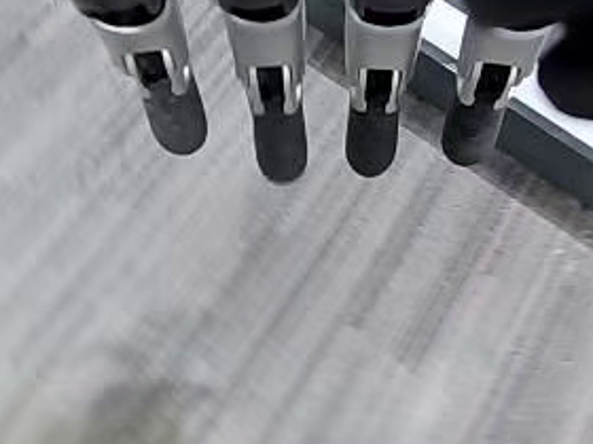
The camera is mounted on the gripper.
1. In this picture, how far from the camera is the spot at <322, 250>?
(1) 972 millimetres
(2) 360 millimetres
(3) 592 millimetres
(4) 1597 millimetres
3
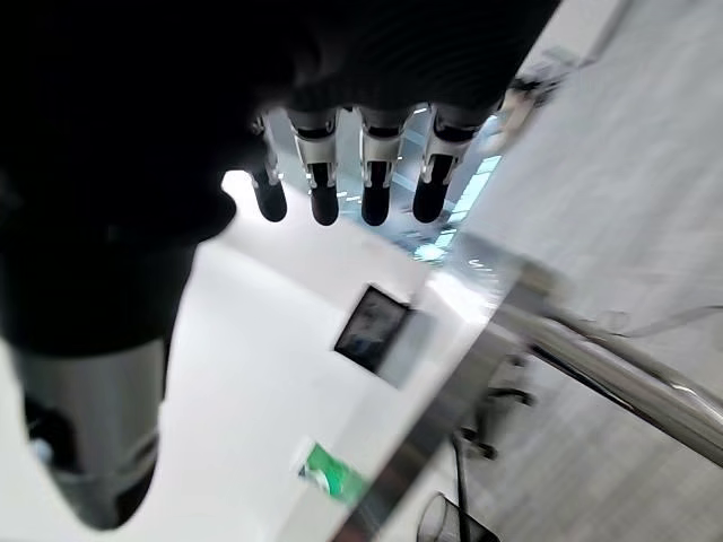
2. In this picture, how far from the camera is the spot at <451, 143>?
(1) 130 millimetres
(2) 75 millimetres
1
